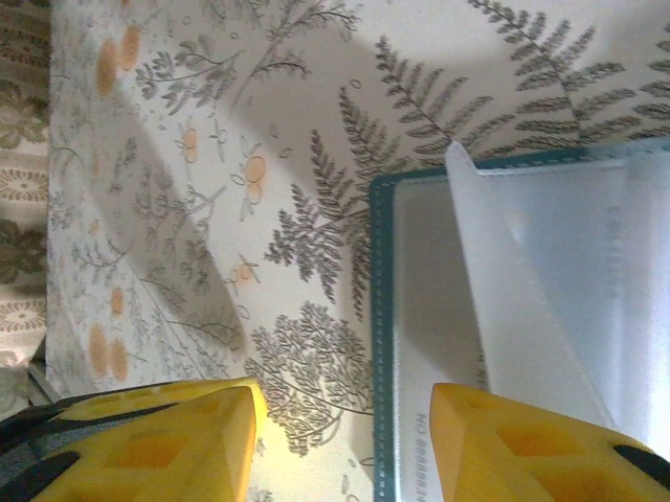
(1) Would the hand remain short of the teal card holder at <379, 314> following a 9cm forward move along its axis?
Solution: No.
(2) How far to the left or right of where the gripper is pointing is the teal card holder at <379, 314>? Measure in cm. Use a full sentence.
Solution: The TCP must translate sideways to align with the teal card holder at <379, 314>, by 1.2cm right.
